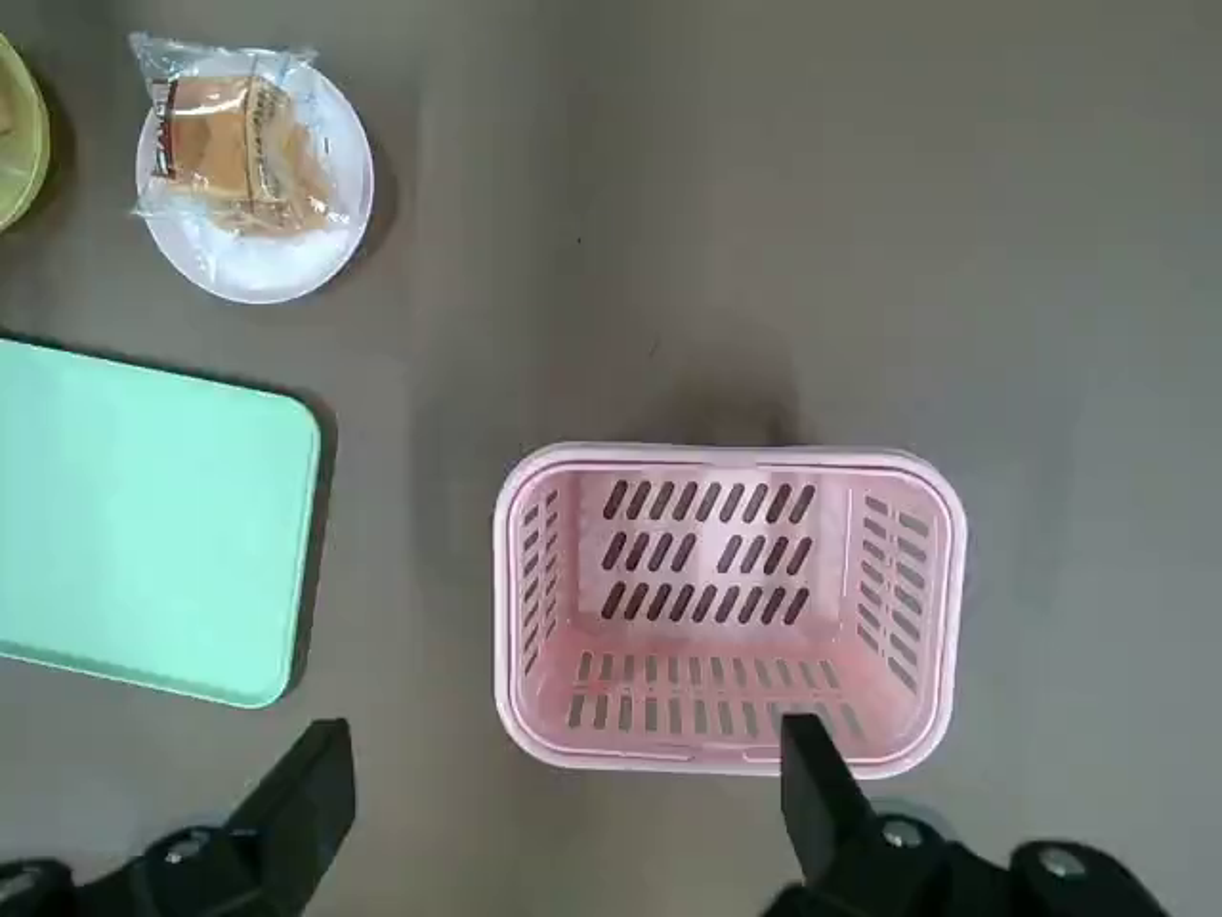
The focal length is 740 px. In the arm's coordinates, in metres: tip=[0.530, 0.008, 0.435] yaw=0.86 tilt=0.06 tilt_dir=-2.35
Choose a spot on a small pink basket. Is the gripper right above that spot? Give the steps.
Small pink basket: pixel (694, 593)
Spot straight below the gripper: (636, 470)
Gap right in the image ≈ 0.044 m
Gap up in the image ≈ -0.100 m
Image right, in the arm's axes = (cos(yaw), sin(yaw)) = (cos(0.86), sin(0.86)) = (0.652, 0.758)
Image up, in the arm's axes = (-sin(yaw), cos(yaw)) = (-0.758, 0.652)
Move = gap right × image right + gap up × image up = 0.044 × (0.652, 0.758) + (-0.100) × (-0.758, 0.652) = (0.104, -0.032) m
New position = tip + move = (0.530, 0.008) + (0.104, -0.032) = (0.634, -0.024) m
Distance to move = √(0.104² + (-0.032)²) = 0.109 m
Lined up (within 0.02 m)? 0.109 ≥ 0.02, so no
